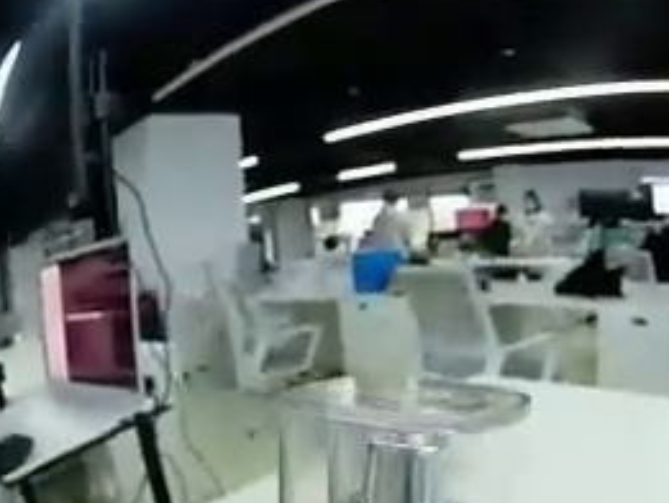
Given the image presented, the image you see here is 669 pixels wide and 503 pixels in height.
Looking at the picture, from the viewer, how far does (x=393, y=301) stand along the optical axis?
2.84m

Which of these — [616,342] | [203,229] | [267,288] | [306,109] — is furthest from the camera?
[306,109]

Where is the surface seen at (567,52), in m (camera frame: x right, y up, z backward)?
(1.791, 1.754, -3.984)

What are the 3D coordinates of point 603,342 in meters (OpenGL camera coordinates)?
(1.167, -0.346, -2.138)

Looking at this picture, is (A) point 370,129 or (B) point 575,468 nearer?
(B) point 575,468

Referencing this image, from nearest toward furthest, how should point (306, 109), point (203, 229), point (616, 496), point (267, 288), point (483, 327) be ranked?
point (616, 496) → point (483, 327) → point (267, 288) → point (203, 229) → point (306, 109)

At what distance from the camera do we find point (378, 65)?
14.760 feet

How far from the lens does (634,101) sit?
4.87 metres

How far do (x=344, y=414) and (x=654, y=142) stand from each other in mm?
5870

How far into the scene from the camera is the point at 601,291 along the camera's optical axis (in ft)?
7.96

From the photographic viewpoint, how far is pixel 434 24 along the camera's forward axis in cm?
372.5

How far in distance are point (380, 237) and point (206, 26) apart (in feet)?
6.95

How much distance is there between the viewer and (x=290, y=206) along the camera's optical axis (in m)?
5.67

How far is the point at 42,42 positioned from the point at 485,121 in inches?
210.42

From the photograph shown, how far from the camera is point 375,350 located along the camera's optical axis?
2931mm

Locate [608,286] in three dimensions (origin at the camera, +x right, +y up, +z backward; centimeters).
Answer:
(132.5, -10.7, -242.0)

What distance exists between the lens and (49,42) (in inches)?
24.07

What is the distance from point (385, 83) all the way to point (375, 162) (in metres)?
1.12

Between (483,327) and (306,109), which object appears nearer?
(483,327)

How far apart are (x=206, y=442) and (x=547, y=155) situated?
4453mm

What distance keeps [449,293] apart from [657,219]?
3.52 m

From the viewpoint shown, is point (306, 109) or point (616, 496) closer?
point (616, 496)

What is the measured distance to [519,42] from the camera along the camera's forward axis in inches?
154.58
